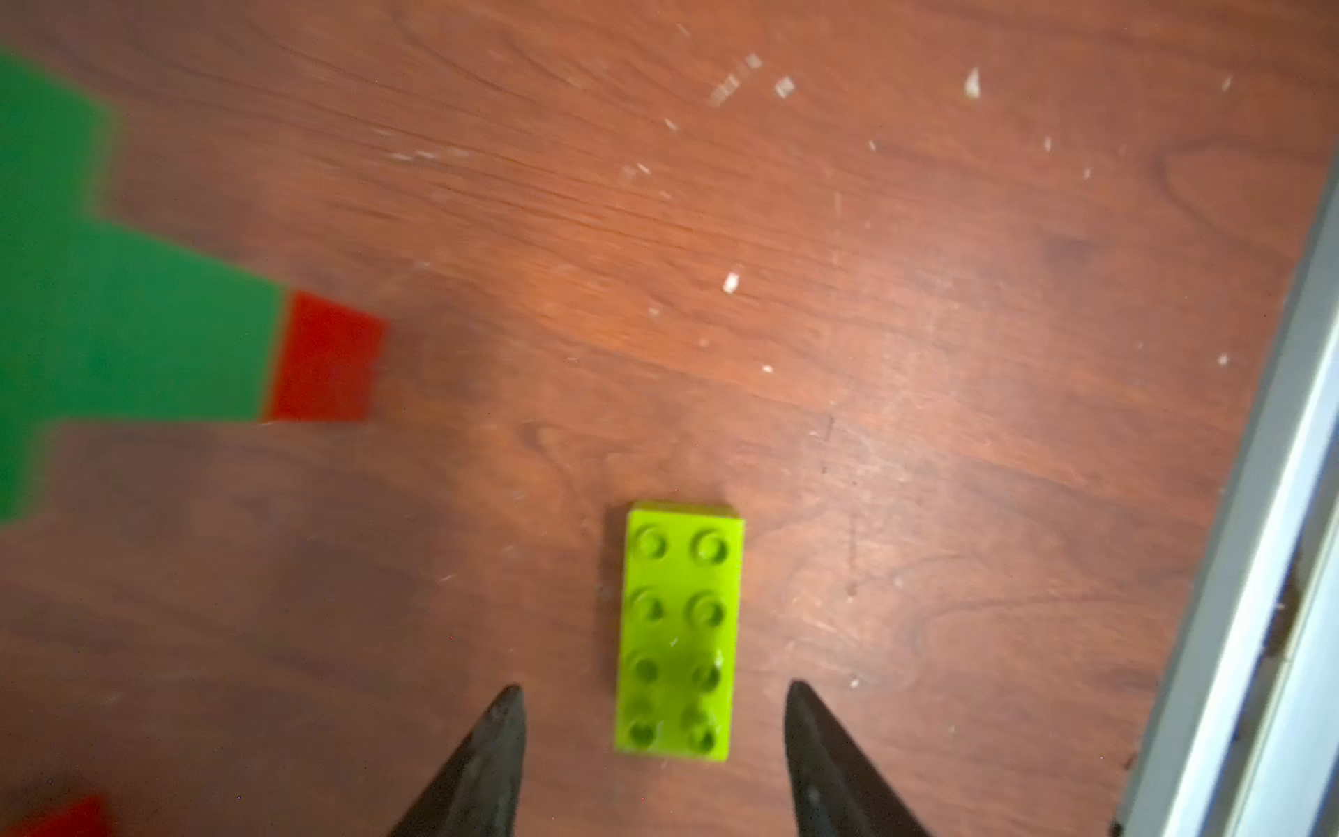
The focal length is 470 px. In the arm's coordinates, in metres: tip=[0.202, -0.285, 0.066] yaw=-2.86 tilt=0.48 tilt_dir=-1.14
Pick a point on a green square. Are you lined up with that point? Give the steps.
Green square: at (685, 542)
Going straight down, the gripper lands at: (669, 633)
Gap right in the image ≈ 0.004 m
Gap up in the image ≈ 0.023 m
Image right, in the arm's axes = (cos(yaw), sin(yaw)) = (cos(-2.86), sin(-2.86)) = (-0.961, -0.278)
Image up, in the arm's axes = (-sin(yaw), cos(yaw)) = (0.278, -0.961)
Move = gap right × image right + gap up × image up = 0.004 × (-0.961, -0.278) + 0.023 × (0.278, -0.961) = (0.003, -0.023) m
Target = tip + move = (0.202, -0.285) + (0.003, -0.023) = (0.205, -0.308) m
Distance to move = √(0.003² + (-0.023)²) = 0.023 m
Lined up (within 0.02 m)? 0.023 ≥ 0.02, so no
